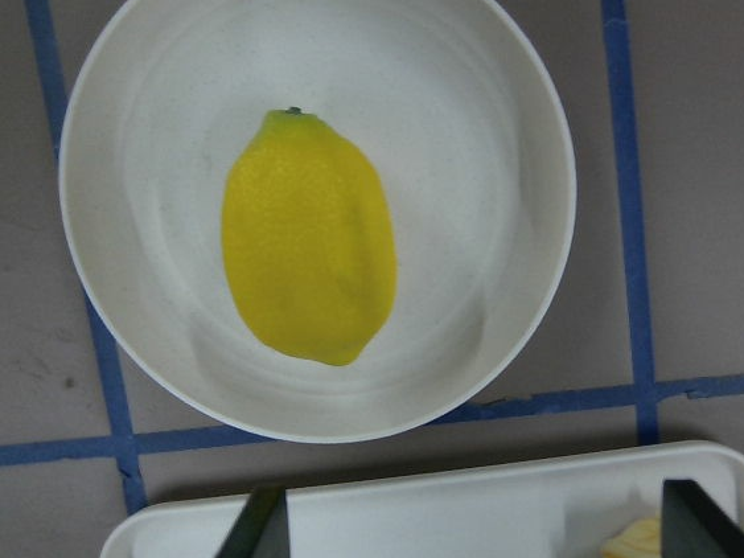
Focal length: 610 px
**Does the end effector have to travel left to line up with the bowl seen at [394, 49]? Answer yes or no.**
Yes.

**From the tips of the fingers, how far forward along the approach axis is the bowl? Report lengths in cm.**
10.2 centimeters.

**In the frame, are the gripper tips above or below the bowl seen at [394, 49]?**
Below.

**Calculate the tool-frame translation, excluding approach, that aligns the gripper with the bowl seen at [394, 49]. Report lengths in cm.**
2.5 centimeters to the left / 13.8 centimeters up.

